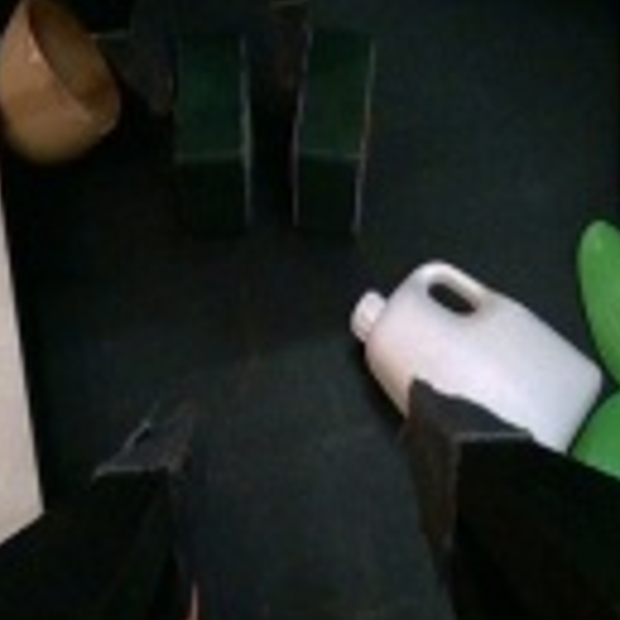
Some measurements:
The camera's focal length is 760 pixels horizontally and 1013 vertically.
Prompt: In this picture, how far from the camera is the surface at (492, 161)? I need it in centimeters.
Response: 26.9

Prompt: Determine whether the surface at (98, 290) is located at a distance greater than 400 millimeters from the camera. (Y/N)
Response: N

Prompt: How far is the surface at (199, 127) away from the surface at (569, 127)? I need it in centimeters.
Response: 13.2

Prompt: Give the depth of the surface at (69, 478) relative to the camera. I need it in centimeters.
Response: 23.8

